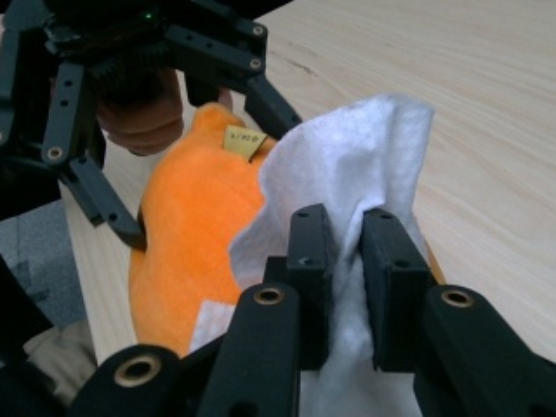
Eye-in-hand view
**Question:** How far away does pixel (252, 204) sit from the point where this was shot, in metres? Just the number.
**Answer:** 0.111

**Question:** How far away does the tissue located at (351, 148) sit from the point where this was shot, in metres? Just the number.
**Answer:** 0.097

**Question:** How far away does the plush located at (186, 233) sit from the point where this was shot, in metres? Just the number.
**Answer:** 0.112

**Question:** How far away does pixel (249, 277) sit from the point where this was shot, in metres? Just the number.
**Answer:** 0.108

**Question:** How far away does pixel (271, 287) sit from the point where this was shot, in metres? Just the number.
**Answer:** 0.070

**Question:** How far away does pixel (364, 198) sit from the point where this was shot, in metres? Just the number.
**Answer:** 0.100

